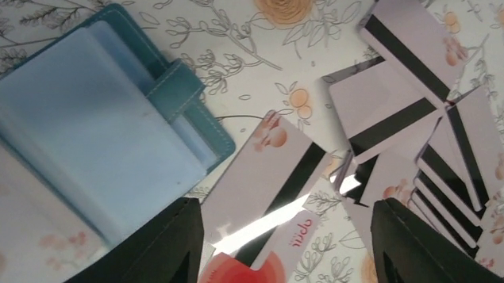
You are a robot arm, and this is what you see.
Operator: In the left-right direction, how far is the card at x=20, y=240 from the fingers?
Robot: Should be 12cm to the left.
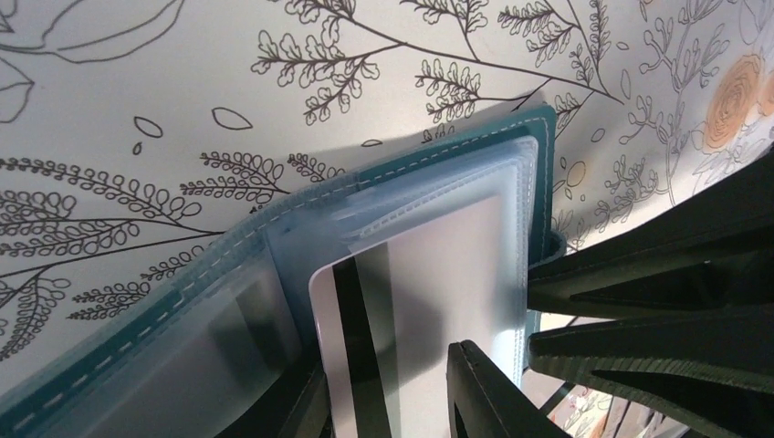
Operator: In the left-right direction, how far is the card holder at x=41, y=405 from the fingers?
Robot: Should be 6cm to the left.
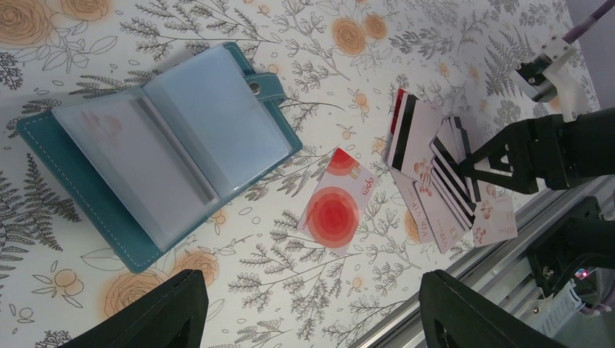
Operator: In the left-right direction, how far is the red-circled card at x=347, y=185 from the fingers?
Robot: Should be 3cm to the right.
